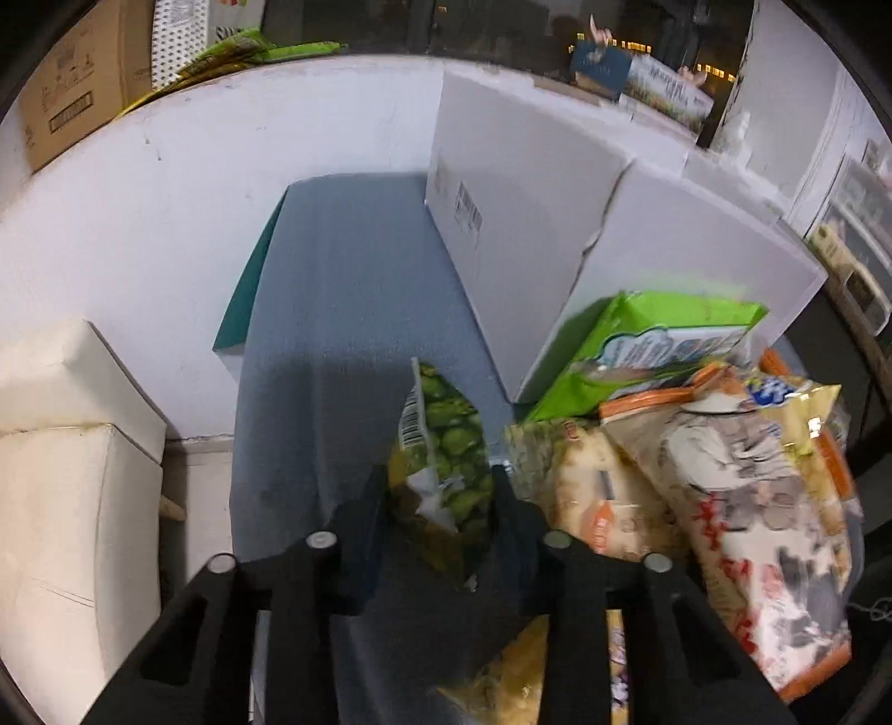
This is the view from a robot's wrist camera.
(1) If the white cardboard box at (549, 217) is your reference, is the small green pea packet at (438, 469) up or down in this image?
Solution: down
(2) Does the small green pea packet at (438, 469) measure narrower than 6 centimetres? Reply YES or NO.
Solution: YES
